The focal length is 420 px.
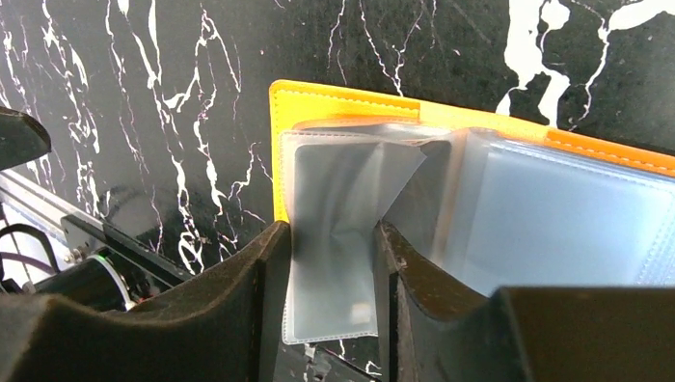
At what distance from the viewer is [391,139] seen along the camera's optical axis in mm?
135

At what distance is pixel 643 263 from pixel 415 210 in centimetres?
6.9

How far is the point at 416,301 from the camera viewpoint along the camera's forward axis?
0.243 ft

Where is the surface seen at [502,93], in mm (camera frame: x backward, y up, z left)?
(-133, 32, -54)

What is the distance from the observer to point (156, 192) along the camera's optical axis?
295 mm

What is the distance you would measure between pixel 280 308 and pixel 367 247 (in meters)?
0.04

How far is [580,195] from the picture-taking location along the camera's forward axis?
12.0 cm

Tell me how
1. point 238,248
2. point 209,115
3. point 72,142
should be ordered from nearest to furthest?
point 209,115 → point 238,248 → point 72,142

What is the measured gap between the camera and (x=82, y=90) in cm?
30.6

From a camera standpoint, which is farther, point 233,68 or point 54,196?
point 54,196

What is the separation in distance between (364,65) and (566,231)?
9.2 cm

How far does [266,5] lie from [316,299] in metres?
0.12

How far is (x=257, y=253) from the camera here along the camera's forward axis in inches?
4.37

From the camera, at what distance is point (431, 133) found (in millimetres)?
138

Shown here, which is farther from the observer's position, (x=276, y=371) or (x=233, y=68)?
(x=276, y=371)

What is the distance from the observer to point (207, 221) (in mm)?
269

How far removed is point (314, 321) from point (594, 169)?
0.11m

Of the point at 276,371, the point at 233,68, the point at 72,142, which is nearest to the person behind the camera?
the point at 233,68

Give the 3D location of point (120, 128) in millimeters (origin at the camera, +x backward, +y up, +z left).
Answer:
(-294, 43, 151)

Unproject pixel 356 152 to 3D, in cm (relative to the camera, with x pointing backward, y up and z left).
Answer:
(-13.3, 1.2, -0.6)

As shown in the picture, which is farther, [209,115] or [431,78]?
[209,115]

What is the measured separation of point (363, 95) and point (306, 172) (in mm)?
50

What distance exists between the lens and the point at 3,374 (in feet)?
0.10
